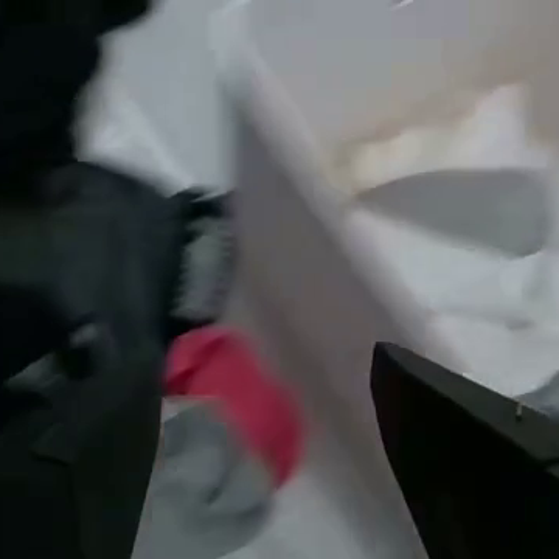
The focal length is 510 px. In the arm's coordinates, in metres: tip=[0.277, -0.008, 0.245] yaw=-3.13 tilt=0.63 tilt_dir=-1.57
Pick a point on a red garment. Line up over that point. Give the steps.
Red garment: pixel (215, 367)
Spot straight below the gripper: (238, 398)
Gap right in the picture ≈ -0.014 m
Gap up in the picture ≈ 0.019 m
Picture right, in the arm's axes = (cos(yaw), sin(yaw)) = (cos(-3.13), sin(-3.13)) = (-1.000, -0.012)
Picture up, in the arm's axes = (-sin(yaw), cos(yaw)) = (0.012, -1.000)
Move = gap right · picture right + gap up · picture up = -0.014 · (-1.000, -0.012) + 0.019 · (0.012, -1.000) = (0.014, -0.019) m
Target = tip + move = (0.277, -0.008) + (0.014, -0.019) = (0.291, -0.027) m
Distance to move = √(0.014² + (-0.019)²) = 0.024 m
Lined up to begin with (within 0.02 m)? 0.024 ≥ 0.02, so no
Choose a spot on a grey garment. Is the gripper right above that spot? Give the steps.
Grey garment: pixel (207, 510)
Spot straight below the gripper: (238, 398)
Gap right in the picture ≈ -0.019 m
Gap up in the picture ≈ -0.066 m
Picture right, in the arm's axes = (cos(yaw), sin(yaw)) = (cos(-3.13), sin(-3.13)) = (-1.000, -0.012)
Picture up, in the arm's axes = (-sin(yaw), cos(yaw)) = (0.012, -1.000)
Move = gap right · picture right + gap up · picture up = -0.019 · (-1.000, -0.012) + (-0.066) · (0.012, -1.000) = (0.018, 0.066) m
Target = tip + move = (0.277, -0.008) + (0.018, 0.066) = (0.295, 0.058) m
Distance to move = √(0.018² + 0.066²) = 0.068 m
Lined up (within 0.02 m)? 0.068 ≥ 0.02, so no
